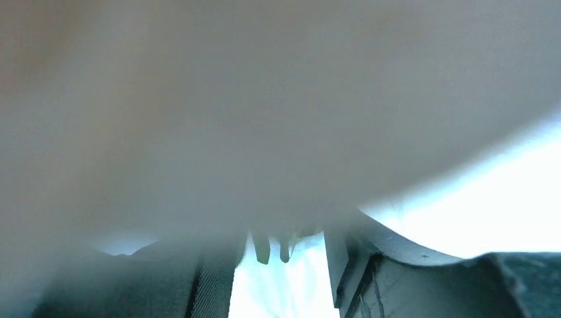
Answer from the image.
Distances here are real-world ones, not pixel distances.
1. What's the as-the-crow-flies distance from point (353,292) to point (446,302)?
Roughly 4.5 cm.
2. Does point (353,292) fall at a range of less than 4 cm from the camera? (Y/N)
N
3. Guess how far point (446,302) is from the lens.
Roughly 4.2 cm from the viewpoint.
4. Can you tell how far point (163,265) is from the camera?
Around 5.5 cm.
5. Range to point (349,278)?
The camera is 8.9 cm from point (349,278).
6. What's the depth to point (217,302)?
The camera is 9.1 cm from point (217,302).
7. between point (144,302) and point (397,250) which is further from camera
Point (397,250) sits farther back.
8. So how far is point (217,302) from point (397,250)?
Roughly 5.8 cm in a straight line.
